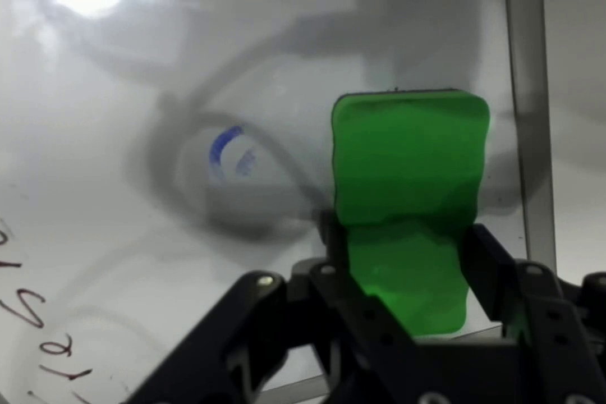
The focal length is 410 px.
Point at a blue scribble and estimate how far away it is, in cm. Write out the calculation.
Position in the image: (229, 135)
Endpoints: (213, 173), (231, 127)
Size in the image = sqrt((231 - 213)^2 + (173 - 127)^2) = 49 px
True size ≈ 2.0 cm
Depth = focal length * true size / size in the image = 410 * 2.0 / 49 = 16.7 cm
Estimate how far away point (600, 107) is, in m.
0.17
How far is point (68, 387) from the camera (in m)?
0.20
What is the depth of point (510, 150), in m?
0.17
